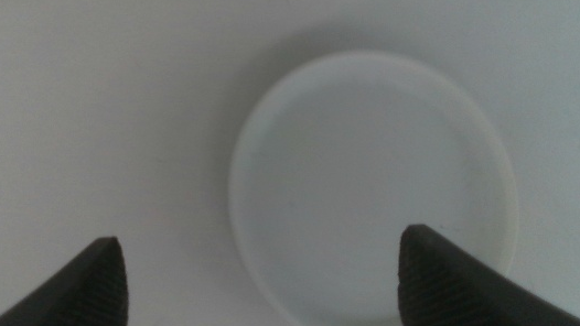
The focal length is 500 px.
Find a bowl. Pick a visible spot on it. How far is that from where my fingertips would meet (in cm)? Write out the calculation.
Where the fingertips would meet: pixel (272, 264), depth: about 11.9 cm
Bowl: pixel (373, 192), depth: about 33.9 cm
Ahead = object depth - fingertip depth = 33.9 - 11.9 = 22.0 cm
Right of the fingertips: about 7.5 cm
Down from the fingertips: about 0.4 cm
Distance = sqrt(ahead^2 + right^2 + down^2) = sqrt(22.0^2 + 7.5^2 + 0.4^2) = 23.2 cm
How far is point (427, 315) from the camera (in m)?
0.10
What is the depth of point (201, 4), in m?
0.35
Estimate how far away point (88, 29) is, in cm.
33.7
